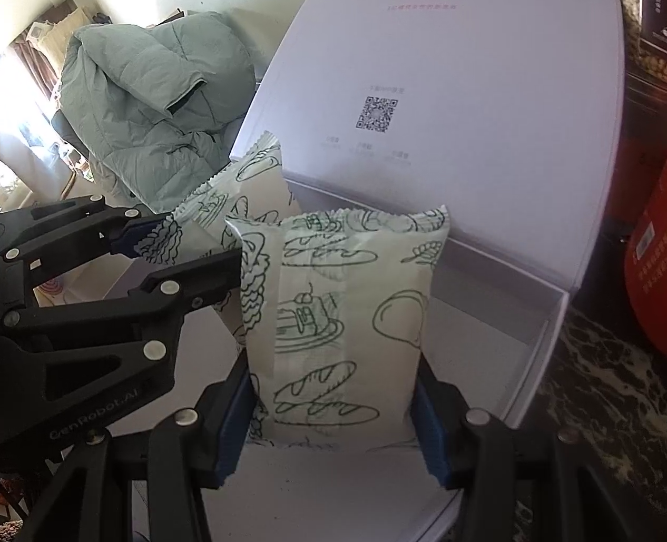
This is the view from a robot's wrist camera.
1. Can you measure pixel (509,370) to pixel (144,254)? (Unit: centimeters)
18.5
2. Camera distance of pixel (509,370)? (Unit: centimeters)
13.8
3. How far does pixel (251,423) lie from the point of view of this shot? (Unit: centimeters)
9.3
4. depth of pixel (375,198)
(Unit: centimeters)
14.5
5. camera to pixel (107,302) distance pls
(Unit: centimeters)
8.7
